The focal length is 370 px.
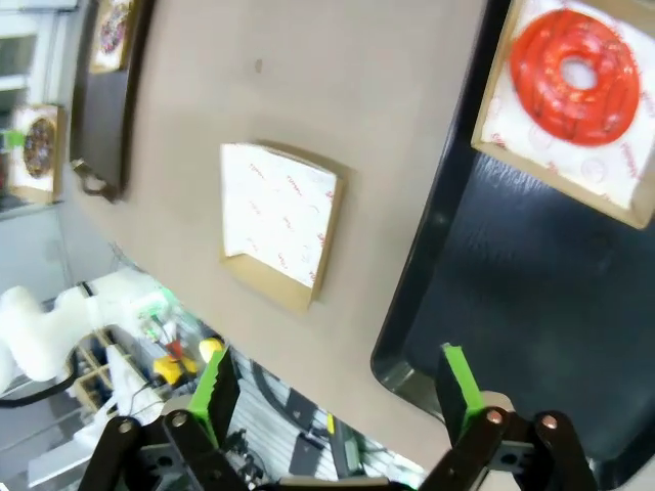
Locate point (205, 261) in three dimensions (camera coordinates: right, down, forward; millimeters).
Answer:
(-164, 9, 478)

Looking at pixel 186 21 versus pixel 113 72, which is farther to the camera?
pixel 113 72

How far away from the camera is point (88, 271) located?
9.810ft

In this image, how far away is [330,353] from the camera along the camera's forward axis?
0.396 m

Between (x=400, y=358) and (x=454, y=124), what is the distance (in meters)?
0.213

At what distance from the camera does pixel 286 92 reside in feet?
1.129

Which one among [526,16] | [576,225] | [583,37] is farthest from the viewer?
[576,225]

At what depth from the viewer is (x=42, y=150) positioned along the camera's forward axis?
1.305 ft

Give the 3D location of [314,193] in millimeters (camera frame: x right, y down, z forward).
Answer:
(-13, -58, 350)

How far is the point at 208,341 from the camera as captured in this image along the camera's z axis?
735mm

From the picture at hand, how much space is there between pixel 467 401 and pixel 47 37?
4.249 m

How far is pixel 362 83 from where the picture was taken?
29.9 cm

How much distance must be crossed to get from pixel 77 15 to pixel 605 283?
4.117 metres

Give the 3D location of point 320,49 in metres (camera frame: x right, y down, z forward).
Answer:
(-0.007, -0.191, 0.312)

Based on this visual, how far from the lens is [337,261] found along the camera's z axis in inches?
14.17

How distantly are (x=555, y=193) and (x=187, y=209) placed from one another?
0.427 meters

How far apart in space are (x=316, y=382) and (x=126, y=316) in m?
0.574

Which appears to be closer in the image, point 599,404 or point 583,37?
point 583,37

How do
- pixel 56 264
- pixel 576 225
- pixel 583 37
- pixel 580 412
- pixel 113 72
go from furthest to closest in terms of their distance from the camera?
pixel 56 264 > pixel 113 72 > pixel 580 412 > pixel 576 225 > pixel 583 37

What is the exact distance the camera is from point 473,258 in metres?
0.279

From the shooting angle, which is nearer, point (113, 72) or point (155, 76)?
point (155, 76)

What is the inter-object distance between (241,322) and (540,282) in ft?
1.170

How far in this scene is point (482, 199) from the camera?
26.3 cm
